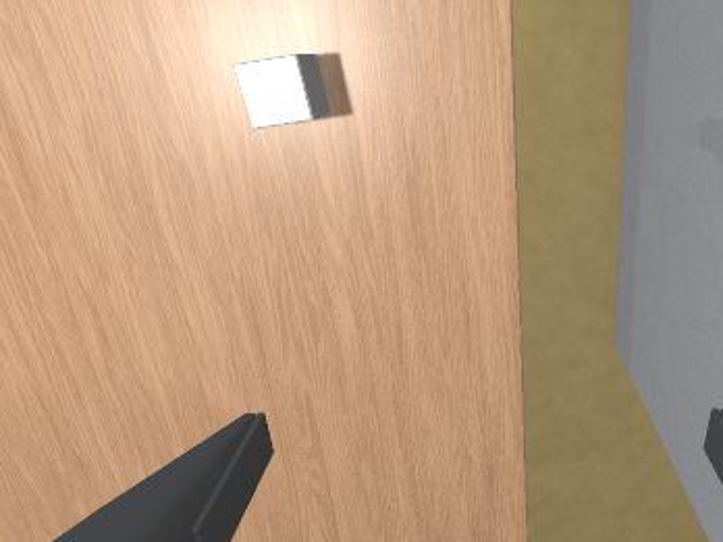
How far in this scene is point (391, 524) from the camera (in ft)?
1.921

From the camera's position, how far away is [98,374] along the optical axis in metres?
0.570

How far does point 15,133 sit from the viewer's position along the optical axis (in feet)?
1.555

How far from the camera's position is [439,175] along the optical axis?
40.4 centimetres

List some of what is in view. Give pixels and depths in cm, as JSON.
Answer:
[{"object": "block", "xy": [283, 90], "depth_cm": 35.9}]

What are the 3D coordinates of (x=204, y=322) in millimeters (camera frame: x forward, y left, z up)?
(518, 138, -45)

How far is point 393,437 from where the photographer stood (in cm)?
53.2

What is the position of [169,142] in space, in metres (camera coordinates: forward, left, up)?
(0.446, 0.151, 0.111)

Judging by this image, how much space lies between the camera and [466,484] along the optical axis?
541mm

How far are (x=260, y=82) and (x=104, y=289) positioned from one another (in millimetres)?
272

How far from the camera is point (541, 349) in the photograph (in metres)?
1.359

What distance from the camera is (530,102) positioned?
1.084 m
